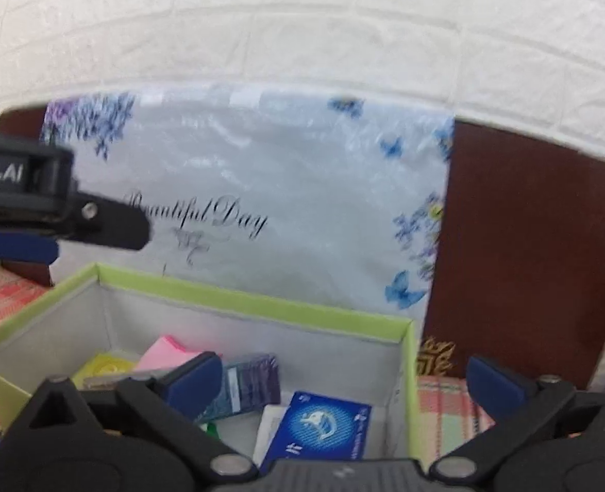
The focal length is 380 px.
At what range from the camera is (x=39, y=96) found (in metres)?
0.415

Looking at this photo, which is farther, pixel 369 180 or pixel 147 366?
pixel 369 180

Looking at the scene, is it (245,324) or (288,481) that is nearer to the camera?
(288,481)

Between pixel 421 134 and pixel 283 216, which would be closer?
pixel 421 134

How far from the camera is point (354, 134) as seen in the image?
12.31 inches

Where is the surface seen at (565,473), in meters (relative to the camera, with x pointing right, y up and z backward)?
(0.042, -0.037, -0.043)

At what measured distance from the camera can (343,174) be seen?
32.2 centimetres

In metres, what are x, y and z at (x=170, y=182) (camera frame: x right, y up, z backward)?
(-0.132, 0.063, -0.363)

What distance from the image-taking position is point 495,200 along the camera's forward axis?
0.296 meters

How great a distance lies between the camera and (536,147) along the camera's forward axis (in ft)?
0.907

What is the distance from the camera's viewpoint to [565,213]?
0.281m

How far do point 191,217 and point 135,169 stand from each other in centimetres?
8.5

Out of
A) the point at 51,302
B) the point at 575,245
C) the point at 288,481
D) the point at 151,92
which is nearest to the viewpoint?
the point at 288,481

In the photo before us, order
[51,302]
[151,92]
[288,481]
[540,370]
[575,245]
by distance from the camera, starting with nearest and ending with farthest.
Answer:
[288,481] < [51,302] < [575,245] < [540,370] < [151,92]

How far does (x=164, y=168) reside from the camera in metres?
0.362

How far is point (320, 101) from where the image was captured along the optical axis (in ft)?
1.035

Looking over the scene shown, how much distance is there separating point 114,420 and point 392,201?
0.281m

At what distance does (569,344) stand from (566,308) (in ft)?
0.136

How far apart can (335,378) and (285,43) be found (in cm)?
30.0

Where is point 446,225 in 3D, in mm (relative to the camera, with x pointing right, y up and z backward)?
(122, 19, -312)

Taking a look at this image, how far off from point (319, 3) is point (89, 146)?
0.288 m

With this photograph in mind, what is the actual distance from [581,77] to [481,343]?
0.278 m

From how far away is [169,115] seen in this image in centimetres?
34.9
